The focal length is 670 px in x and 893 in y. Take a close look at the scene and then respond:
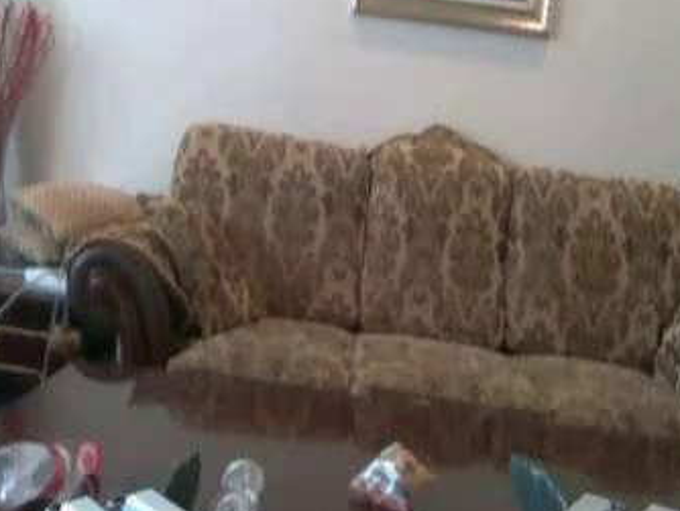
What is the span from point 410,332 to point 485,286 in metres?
0.313

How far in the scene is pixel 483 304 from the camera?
2.477m

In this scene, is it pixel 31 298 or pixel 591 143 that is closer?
pixel 31 298

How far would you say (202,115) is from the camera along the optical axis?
2826 millimetres

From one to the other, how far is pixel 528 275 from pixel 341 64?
101.4 centimetres

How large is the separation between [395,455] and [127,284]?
1169 millimetres

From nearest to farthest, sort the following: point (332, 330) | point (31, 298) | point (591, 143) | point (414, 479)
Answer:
1. point (414, 479)
2. point (31, 298)
3. point (332, 330)
4. point (591, 143)

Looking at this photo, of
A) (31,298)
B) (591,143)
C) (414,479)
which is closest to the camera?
(414,479)

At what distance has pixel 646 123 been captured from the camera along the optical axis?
9.039 ft

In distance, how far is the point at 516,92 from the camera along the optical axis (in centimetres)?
277.4

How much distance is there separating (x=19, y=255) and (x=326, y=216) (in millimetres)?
1146

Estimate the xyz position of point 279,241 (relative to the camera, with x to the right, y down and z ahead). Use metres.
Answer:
(-0.227, -0.044, 2.499)

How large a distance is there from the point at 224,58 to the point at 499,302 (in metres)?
1.368

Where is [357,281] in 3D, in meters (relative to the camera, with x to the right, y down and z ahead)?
(0.065, 0.071, 2.502)

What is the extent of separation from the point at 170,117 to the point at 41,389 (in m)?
1.664

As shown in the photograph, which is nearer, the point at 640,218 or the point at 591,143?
the point at 640,218

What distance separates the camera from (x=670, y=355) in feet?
7.677

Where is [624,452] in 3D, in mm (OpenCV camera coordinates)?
(597, 310, 1403)

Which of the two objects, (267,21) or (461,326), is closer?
(461,326)

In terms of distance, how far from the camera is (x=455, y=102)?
2.788 metres

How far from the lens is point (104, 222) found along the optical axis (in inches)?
94.20

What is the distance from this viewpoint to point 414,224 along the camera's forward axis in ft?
8.251

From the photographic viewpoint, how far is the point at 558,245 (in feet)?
8.097
